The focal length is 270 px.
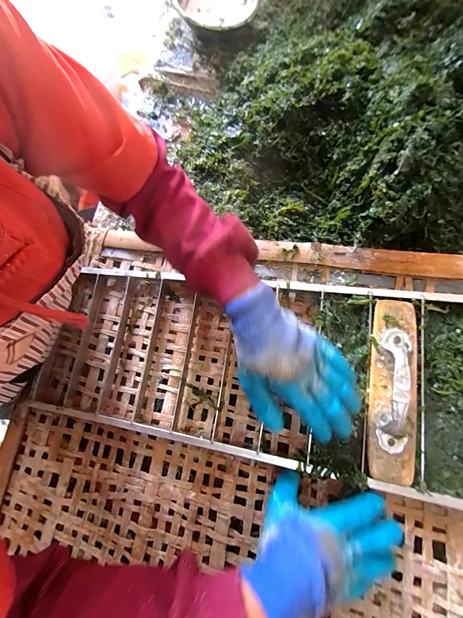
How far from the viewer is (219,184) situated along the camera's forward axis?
0.575 metres

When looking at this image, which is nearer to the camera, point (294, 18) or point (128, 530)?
point (128, 530)

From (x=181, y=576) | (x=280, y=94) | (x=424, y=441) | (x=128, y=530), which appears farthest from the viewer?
(x=280, y=94)

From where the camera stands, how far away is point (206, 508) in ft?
1.226

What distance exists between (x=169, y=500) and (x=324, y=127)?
681 millimetres

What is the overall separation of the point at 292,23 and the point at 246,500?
1037 millimetres

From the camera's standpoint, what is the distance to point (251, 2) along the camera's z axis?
2.191 feet

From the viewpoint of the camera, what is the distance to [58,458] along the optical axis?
442 millimetres

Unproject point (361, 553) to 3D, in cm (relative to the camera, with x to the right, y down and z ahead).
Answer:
(13.8, 26.0, 29.0)

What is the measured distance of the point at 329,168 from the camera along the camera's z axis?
1.723ft

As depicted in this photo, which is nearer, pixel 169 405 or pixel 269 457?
pixel 269 457

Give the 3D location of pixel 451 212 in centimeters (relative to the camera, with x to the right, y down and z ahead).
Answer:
(34.1, -15.0, 42.2)

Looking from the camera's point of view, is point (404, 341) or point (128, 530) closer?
point (404, 341)

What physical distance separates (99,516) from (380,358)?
0.463 meters

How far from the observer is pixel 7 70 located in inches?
7.25

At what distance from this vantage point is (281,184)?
0.579m

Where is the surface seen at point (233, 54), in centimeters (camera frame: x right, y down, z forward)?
(0.5, -60.2, 64.8)

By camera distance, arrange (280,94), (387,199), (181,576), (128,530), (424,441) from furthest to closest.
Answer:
(280,94)
(387,199)
(128,530)
(424,441)
(181,576)

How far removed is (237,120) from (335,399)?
1.992 feet

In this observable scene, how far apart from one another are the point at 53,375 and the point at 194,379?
265 millimetres

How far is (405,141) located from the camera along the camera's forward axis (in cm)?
43.0

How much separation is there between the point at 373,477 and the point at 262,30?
986 millimetres

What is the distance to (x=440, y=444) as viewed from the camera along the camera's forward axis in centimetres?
32.6
